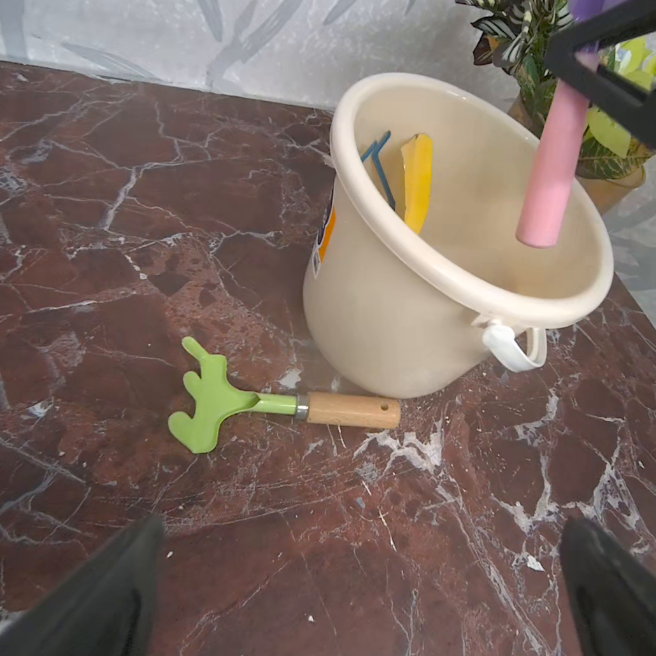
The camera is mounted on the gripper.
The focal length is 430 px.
Input: If the purple trowel seen at (549, 176) gets towed away from the middle of the image, which side goes first, left or right?
Output: right
Input: A box must be placed so both the purple trowel seen at (549, 176) and the green rake seen at (226, 401) are to its left in the image. Which one should it sit just beside, the green rake seen at (226, 401) or the purple trowel seen at (549, 176)?
Output: the purple trowel
Input: Would turning the camera left swing it away from or toward the green rake seen at (226, 401)?
Output: toward
